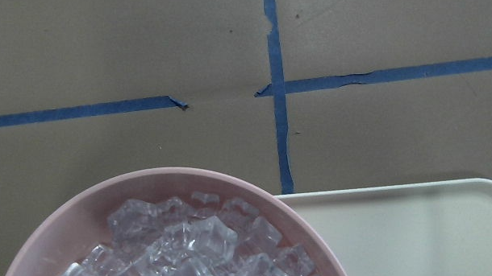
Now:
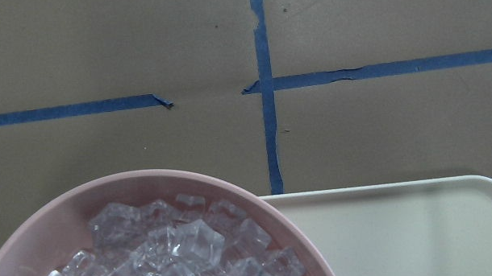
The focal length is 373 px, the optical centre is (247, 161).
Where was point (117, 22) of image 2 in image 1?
[135, 26]
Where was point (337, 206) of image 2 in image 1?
[345, 206]
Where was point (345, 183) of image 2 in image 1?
[354, 185]
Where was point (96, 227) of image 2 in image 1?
[115, 222]
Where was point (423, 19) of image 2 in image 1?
[432, 26]
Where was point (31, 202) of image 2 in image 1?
[50, 198]
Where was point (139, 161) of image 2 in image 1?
[154, 160]
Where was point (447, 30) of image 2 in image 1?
[455, 37]
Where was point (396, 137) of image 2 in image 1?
[404, 140]
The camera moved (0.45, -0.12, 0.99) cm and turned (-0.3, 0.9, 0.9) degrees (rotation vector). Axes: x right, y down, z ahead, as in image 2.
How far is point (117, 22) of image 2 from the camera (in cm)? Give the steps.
Same point in image 1: (135, 26)
Lens distortion: small
Without the rotation = (135, 26) rotated by (0.3, -0.9, -0.9) degrees = (126, 25)
Shift in x = 126 - 117 = 9 px, too small to triangulate
Estimated depth ≈ 30.4 cm
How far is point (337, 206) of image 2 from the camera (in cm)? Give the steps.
Same point in image 1: (345, 206)
Lens distortion: small
Without the rotation = (345, 206) rotated by (0.3, -0.9, -0.9) degrees = (339, 202)
Shift in y = 202 - 206 = -4 px, too small to triangulate
Estimated depth ≈ 27.7 cm
